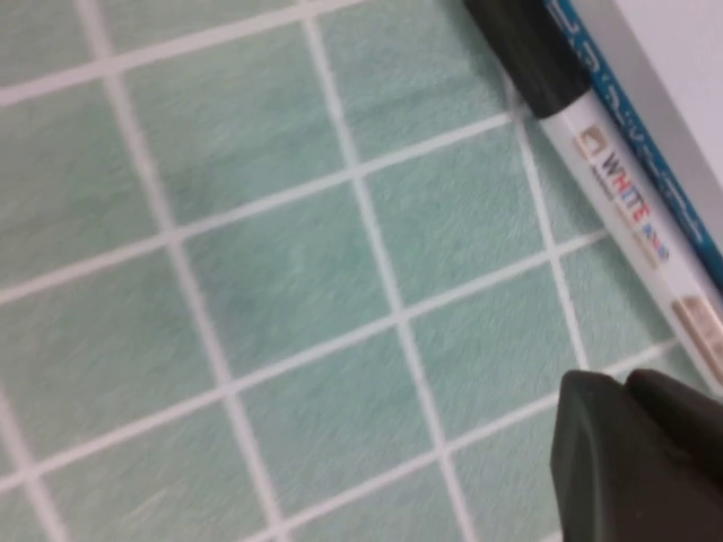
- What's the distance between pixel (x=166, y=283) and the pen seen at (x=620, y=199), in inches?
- 4.6 in
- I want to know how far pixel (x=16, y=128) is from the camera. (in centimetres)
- 15.2 cm
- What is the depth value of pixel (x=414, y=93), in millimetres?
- 177 mm
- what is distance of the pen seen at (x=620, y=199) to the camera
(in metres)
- 0.181 m
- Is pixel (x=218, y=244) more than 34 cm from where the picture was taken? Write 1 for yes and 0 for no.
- 0
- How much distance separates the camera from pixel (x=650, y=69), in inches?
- 6.8 in
